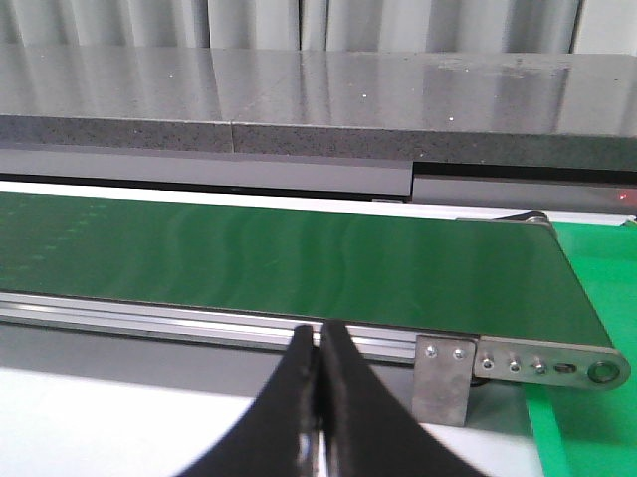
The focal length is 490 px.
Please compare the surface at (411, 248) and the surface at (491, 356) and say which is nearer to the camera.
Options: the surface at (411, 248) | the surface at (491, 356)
the surface at (491, 356)
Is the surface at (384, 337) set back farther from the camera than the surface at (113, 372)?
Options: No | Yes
No
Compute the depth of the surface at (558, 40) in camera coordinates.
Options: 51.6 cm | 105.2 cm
105.2 cm
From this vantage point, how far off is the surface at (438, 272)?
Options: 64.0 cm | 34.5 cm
34.5 cm
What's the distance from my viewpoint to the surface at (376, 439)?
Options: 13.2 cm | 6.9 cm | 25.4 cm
6.9 cm
